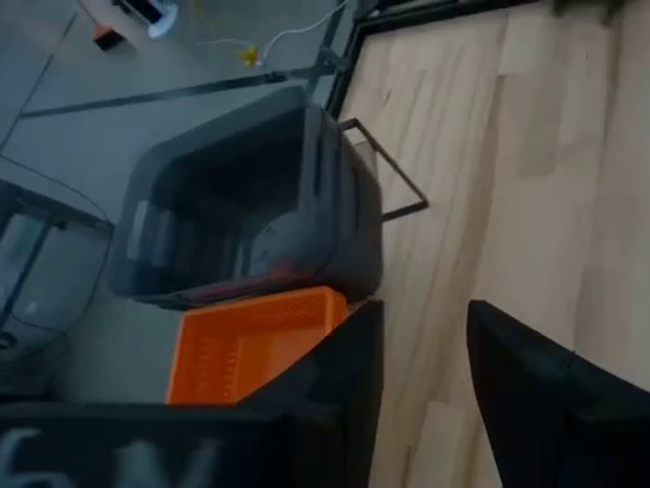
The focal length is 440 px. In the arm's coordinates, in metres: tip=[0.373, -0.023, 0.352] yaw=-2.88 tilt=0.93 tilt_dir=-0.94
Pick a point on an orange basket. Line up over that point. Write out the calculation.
Orange basket: pixel (245, 338)
Going straight down, the gripper lands at: (579, 437)
Offset right in the image ≈ -0.244 m
Offset up in the image ≈ 0.078 m
Image right, in the arm's axes = (cos(yaw), sin(yaw)) = (cos(-2.88), sin(-2.88)) = (-0.966, -0.259)
Image up, in the arm's axes = (-sin(yaw), cos(yaw)) = (0.259, -0.966)
Move = offset right × image right + offset up × image up = -0.244 × (-0.966, -0.259) + 0.078 × (0.259, -0.966) = (0.256, -0.012) m
Goal = tip + move = (0.373, -0.023) + (0.256, -0.012) = (0.629, -0.035) m
Length of the move = √(0.256² + (-0.012)²) = 0.256 m
Already lined up (within 0.02 m)? 0.256 ≥ 0.02, so no
